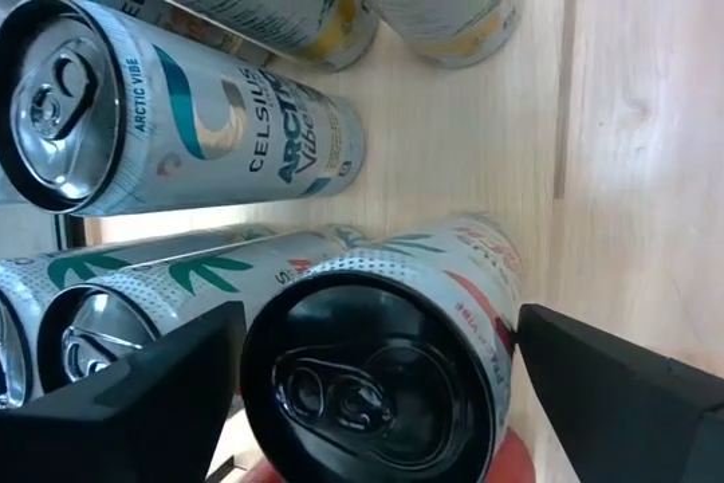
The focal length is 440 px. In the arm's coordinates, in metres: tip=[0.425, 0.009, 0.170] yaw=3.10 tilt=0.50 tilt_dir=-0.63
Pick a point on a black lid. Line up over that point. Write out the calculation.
Black lid: at (368, 389)
Going straight down, the gripper lands at: (383, 321)
Gap right in the picture ≈ 0.005 m, ignoring height (the point only appears left of the landing spot because of the viewpoint)
Gap up in the picture ≈ -0.008 m
Picture right, in the arm's axes = (cos(yaw), sin(yaw)) = (cos(3.10), sin(3.10)) = (-0.999, 0.042)
Picture up, in the arm's axes = (-sin(yaw), cos(yaw)) = (-0.042, -0.999)
Move = gap right × picture right + gap up × picture up = 0.005 × (-0.999, 0.042) + (-0.008) × (-0.042, -0.999) = (-0.005, 0.008) m
Target = tip + move = (0.425, 0.009) + (-0.005, 0.008) = (0.420, 0.017) m
Length of the move = √((-0.005)² + 0.008²) = 0.009 m
Lined up before moving (within 0.02 m)? 0.009 < 0.02, so yes
